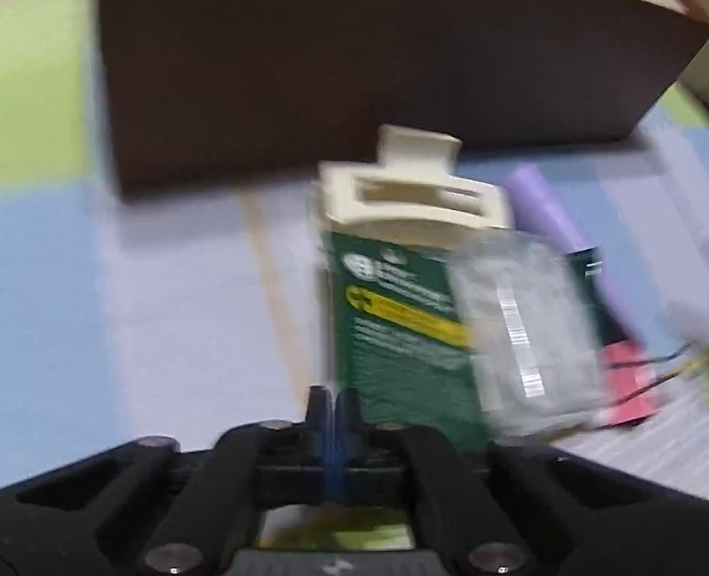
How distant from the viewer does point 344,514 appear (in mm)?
184

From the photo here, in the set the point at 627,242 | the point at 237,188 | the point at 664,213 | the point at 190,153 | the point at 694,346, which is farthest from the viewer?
the point at 664,213

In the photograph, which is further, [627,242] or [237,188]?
[627,242]

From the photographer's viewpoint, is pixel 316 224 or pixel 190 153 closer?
pixel 190 153

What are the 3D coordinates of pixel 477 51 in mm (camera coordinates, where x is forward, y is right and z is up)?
(227, 56, 105)

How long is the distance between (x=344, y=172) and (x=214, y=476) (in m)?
0.17

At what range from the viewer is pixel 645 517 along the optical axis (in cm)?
6.4

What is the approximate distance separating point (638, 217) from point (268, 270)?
23.7 centimetres

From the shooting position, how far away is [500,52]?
0.23m

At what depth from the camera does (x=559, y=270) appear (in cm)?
24.1

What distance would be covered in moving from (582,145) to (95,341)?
12.21 inches

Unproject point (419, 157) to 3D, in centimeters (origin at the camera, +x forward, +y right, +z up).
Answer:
(24.8, 3.0, 6.0)

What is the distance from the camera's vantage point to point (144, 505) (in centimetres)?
7.9

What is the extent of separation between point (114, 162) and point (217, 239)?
0.184 ft

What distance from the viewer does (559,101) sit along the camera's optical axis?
28.5 cm

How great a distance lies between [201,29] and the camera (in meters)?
0.17

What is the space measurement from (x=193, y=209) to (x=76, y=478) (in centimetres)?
17.4

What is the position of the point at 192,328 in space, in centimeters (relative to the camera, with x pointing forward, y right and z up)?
(21.2, -6.4, -1.6)

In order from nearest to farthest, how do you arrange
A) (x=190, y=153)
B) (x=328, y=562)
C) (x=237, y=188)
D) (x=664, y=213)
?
(x=328, y=562)
(x=190, y=153)
(x=237, y=188)
(x=664, y=213)

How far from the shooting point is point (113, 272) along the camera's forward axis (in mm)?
214

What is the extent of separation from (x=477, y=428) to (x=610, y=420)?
8.0 cm

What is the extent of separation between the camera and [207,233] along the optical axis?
0.23 meters
